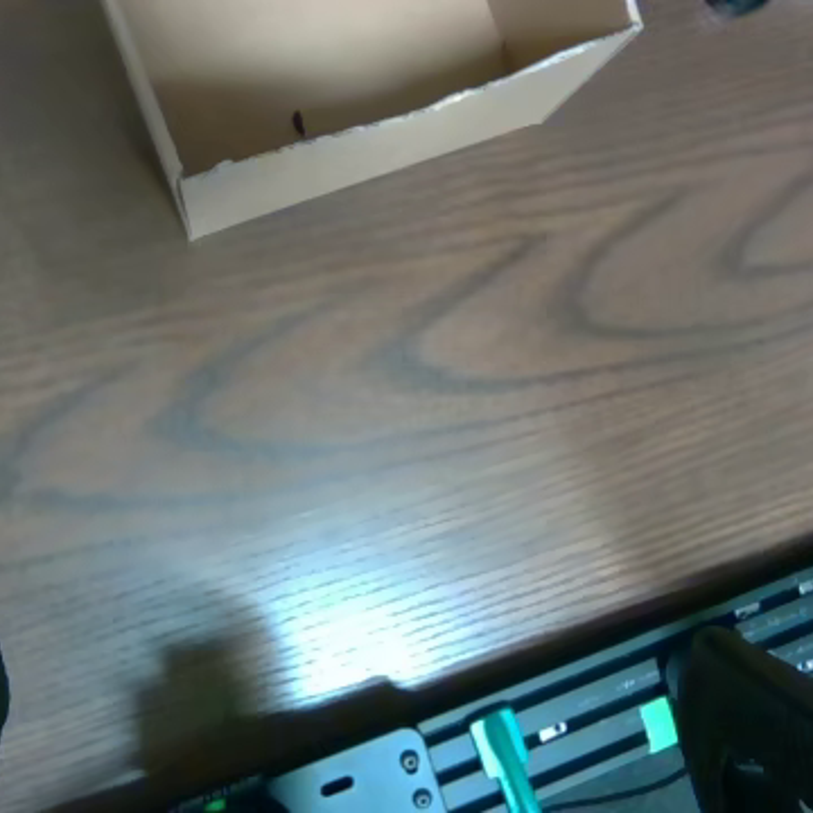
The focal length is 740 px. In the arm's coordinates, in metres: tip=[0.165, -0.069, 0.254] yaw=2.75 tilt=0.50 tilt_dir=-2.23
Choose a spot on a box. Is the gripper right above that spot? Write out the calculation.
Box: pixel (308, 93)
Where the gripper would land: (252, 492)
Offset right in the picture ~ 0.025 m
Offset up in the picture ~ 0.197 m
Picture right, in the arm's axes = (cos(yaw), sin(yaw)) = (cos(2.75), sin(2.75)) = (-0.924, 0.382)
Picture up, in the arm's axes = (-sin(yaw), cos(yaw)) = (-0.382, -0.924)
Move = offset right * picture right + offset up * picture up = 0.025 * (-0.924, 0.382) + 0.197 * (-0.382, -0.924) = (-0.098, -0.172) m
Target = tip + move = (0.165, -0.069) + (-0.098, -0.172) = (0.067, -0.241) m
Length of the move = sqrt((-0.098)**2 + (-0.172)**2) = 0.198 m
Lined up (within 0.02 m)? 0.198 >= 0.02, so no
